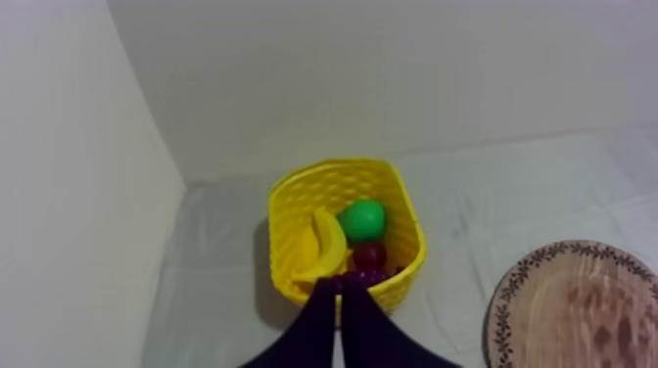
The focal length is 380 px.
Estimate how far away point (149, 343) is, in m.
0.499
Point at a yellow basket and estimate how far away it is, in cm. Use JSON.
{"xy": [337, 182], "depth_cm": 58.6}
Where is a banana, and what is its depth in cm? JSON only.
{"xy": [327, 263], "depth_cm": 53.0}
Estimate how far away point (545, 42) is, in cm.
56.8
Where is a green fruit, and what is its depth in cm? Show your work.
Location: (361, 217)
Endpoints: (340, 223), (385, 218)
Size in pixels = sqrt((385 - 340)^2 + (223 - 218)^2) = 45 px
True size ≈ 6.7 cm
Depth = focal length * true size / size in pixels = 380 * 6.7 / 45 = 56.6 cm
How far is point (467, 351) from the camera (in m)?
0.420
